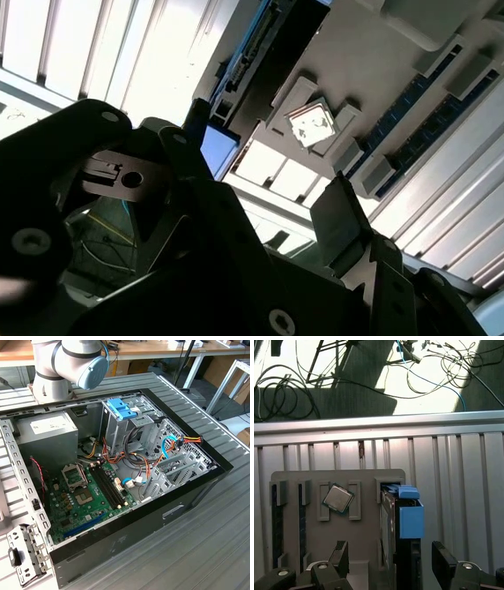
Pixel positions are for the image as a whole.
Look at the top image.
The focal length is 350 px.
In this image, is the chip at 312,126 narrower than 60 mm? yes
For this image, determine the depth of the chip at 312,126. Roughly is fine. 308 mm
